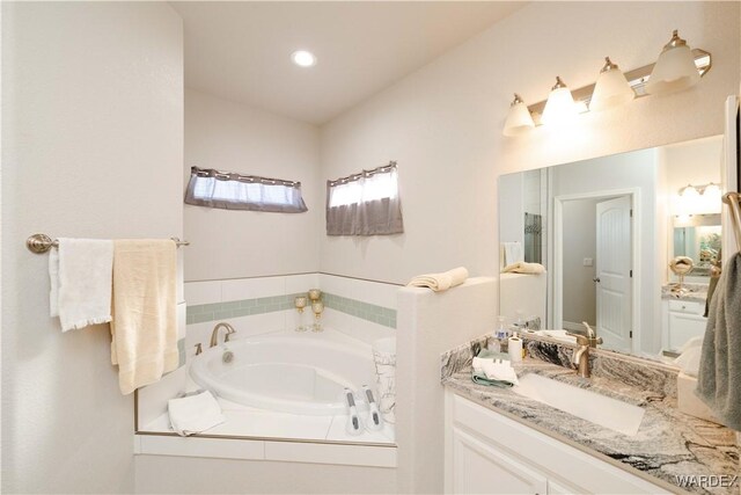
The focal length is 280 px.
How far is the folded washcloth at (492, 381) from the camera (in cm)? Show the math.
Edges: (472, 374), (513, 386)
Real size ≈ 19.4 cm
Apparent size = √((513 - 472)² + (386 - 374)²) = 43 px
Distance = focal length × real size / apparent size = 280 × 19.4 / 43 = 126.3 cm
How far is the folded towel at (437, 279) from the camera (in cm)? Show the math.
Edges: (406, 285), (468, 272)
Real size ≈ 29.8 cm
Apparent size = √((468 - 406)² + (285 - 272)²) = 63 px
Distance = focal length × real size / apparent size = 280 × 29.8 / 63 = 132.4 cm
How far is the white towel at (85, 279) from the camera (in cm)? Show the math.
Edges: (80, 238), (80, 329)
Real size ≈ 34.9 cm
Apparent size = 329 - 238 = 91 px
Distance = focal length × real size / apparent size = 280 × 34.9 / 91 = 107.4 cm
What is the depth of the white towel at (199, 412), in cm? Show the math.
Edges: (169, 420), (220, 406)
Real size ≈ 28.0 cm
Apparent size = √((220 - 169)² + (420 - 406)²) = 53 px
Distance = focal length × real size / apparent size = 280 × 28.0 / 53 = 147.9 cm
